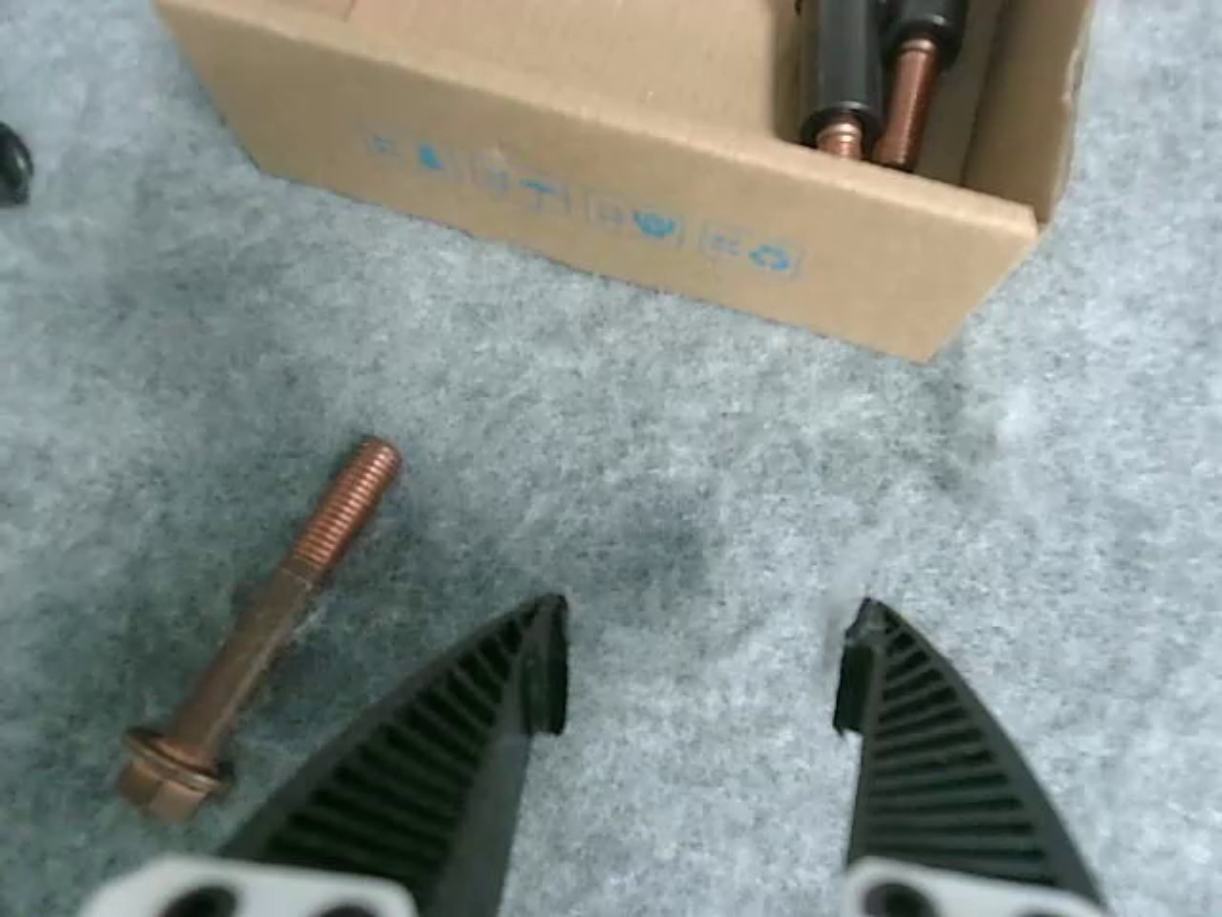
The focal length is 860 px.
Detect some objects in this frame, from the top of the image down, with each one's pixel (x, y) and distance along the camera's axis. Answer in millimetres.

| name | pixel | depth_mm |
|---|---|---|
| black plastic part | [841, 56] | 183 |
| copper flange bolt | [917, 67] | 188 |
| copper flange bolt | [841, 138] | 182 |
| cardboard box | [646, 142] | 139 |
| black plastic part | [16, 159] | 184 |
| copper flange bolt | [170, 772] | 144 |
| black plastic part | [942, 784] | 90 |
| black plastic part | [422, 791] | 90 |

